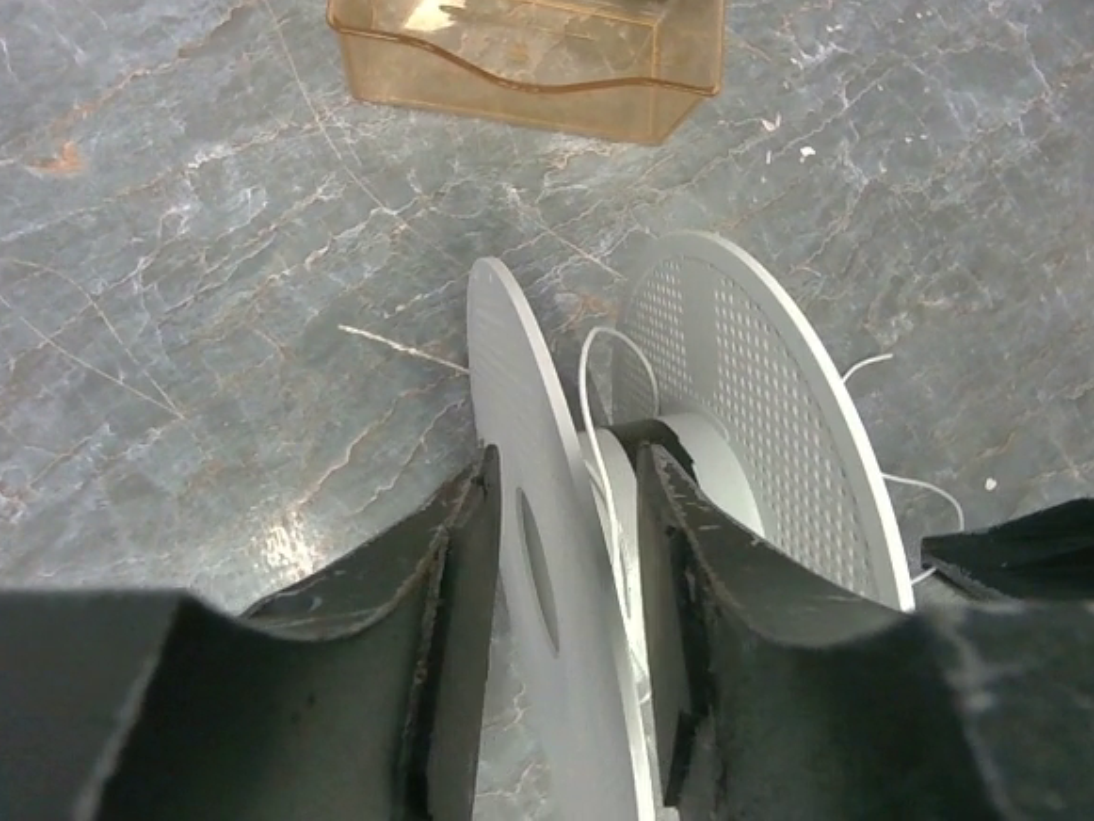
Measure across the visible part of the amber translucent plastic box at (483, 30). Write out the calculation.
Actual size ≈ 16.0 cm
Edge pixels: (337, 30), (722, 30)
Apparent size = 722 − 337 = 385 px
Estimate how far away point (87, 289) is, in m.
0.31
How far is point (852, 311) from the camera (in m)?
0.39
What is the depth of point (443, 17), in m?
0.35
